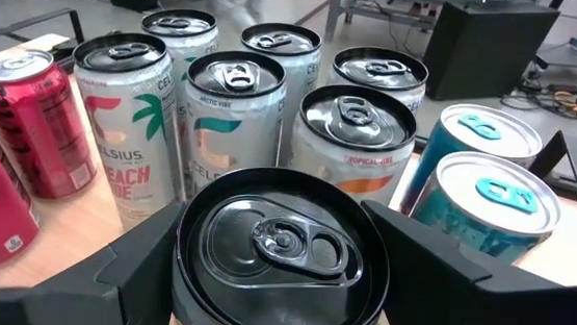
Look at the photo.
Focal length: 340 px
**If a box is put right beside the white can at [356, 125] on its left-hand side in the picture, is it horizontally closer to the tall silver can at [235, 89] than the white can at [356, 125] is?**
yes

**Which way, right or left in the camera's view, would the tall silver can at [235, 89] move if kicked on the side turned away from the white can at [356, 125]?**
right

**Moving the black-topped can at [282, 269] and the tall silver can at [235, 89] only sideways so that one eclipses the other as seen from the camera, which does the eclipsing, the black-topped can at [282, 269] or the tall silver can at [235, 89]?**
the black-topped can

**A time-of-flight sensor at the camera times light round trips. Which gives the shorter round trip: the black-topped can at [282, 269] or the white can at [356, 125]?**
the black-topped can

